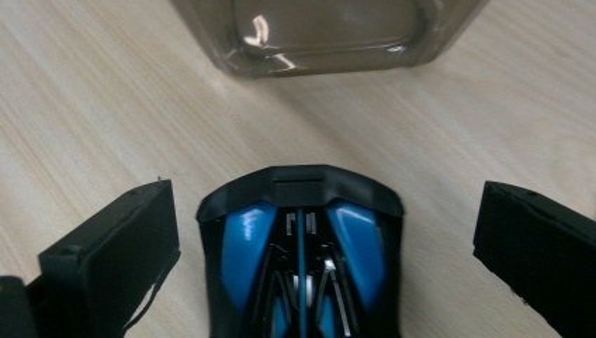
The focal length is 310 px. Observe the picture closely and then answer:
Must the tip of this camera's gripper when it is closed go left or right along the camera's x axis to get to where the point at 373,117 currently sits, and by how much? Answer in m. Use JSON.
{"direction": "right", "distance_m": 0.027}

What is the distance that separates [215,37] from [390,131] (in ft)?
0.33

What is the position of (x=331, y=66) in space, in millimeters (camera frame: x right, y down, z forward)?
(17, -51, 154)

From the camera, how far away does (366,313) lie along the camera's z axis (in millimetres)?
90

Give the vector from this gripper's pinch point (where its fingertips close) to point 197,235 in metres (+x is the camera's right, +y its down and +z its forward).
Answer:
(-0.052, 0.022, 0.019)

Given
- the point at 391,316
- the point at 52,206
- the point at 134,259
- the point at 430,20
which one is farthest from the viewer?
the point at 430,20

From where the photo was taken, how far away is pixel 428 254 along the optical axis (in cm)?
12.6

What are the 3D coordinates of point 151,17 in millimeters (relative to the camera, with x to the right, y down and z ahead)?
(-81, -84, 168)

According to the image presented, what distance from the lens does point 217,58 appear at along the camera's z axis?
15.7cm

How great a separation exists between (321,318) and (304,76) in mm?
111

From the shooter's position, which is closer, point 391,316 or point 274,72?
point 391,316

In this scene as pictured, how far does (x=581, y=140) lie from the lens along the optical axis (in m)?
0.14

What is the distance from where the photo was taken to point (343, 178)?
3.96 inches

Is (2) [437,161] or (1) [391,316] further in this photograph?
(2) [437,161]

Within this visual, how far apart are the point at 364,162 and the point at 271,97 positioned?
0.181 feet

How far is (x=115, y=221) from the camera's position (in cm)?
6.3

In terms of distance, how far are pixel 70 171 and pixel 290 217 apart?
0.372ft

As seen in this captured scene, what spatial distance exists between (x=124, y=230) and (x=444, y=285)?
4.61 inches

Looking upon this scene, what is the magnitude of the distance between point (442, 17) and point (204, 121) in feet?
0.44

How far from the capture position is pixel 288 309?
0.09 metres

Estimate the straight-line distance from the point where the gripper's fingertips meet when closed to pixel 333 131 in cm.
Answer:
4.1

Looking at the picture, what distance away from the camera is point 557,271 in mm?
65

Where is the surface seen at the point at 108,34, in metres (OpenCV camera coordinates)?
(-0.103, -0.073, 0.166)

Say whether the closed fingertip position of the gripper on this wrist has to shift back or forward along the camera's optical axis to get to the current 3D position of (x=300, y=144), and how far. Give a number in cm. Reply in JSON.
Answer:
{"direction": "forward", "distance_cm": 3.0}

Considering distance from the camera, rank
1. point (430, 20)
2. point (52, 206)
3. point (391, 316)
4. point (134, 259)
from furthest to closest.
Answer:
point (430, 20), point (52, 206), point (391, 316), point (134, 259)

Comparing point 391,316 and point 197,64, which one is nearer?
point 391,316

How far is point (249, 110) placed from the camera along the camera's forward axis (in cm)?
14.9
